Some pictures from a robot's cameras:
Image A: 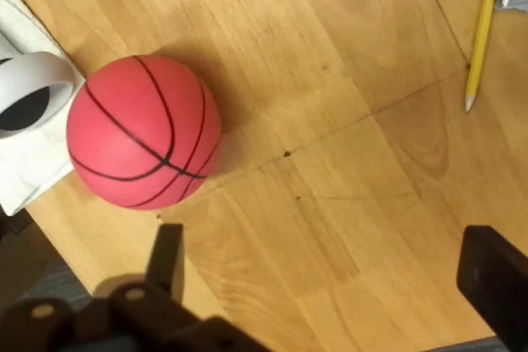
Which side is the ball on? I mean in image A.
Left
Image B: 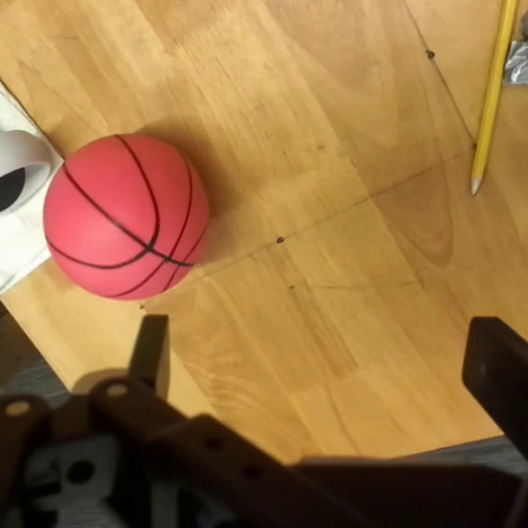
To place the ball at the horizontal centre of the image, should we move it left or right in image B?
Right
